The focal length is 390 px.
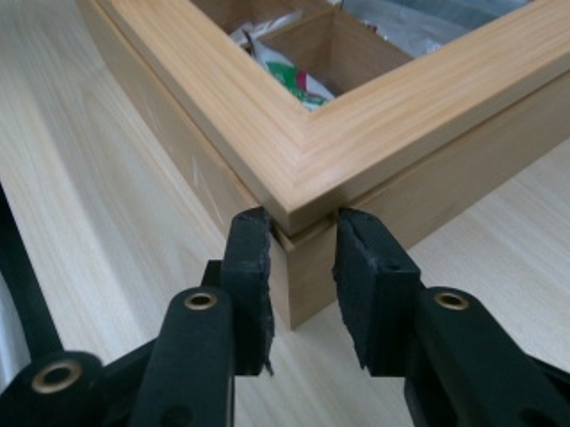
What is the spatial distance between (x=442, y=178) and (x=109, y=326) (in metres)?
0.147

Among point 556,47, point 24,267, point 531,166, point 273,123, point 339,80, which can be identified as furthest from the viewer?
point 24,267

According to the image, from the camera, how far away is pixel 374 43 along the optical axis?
15.1cm

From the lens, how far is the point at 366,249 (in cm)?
7.7

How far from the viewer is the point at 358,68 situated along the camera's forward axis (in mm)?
165

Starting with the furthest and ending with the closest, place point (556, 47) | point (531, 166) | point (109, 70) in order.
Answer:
1. point (109, 70)
2. point (531, 166)
3. point (556, 47)

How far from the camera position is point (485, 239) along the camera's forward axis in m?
0.186

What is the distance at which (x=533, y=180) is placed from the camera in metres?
0.204

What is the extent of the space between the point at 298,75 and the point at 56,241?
0.476ft

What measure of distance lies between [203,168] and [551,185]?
17.7 centimetres

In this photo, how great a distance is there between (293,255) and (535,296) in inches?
5.28

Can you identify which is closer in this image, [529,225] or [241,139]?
[241,139]

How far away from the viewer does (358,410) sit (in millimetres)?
148

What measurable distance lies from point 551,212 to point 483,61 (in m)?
0.114

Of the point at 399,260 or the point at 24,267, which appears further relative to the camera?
the point at 24,267

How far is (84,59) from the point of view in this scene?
0.894ft

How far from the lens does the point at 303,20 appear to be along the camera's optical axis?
156 millimetres

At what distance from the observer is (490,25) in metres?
0.126

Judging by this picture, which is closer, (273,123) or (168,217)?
(273,123)

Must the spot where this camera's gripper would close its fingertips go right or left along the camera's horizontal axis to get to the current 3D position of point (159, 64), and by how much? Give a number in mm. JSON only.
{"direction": "left", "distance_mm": 40}

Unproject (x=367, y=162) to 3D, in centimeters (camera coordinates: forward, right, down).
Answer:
(9.5, 2.0, -1.2)

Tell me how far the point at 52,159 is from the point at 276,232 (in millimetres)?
190

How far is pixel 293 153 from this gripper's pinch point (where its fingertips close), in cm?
3.0

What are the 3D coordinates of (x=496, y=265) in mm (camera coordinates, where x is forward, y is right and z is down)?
(178, 95, 24)

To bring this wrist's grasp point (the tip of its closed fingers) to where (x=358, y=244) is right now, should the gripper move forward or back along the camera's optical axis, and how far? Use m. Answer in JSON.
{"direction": "back", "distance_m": 0.033}

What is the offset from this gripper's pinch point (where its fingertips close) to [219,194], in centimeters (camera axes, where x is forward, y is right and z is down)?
(2.4, -2.7, -1.3)

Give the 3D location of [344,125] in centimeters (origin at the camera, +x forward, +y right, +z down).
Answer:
(10.2, 1.5, -2.3)
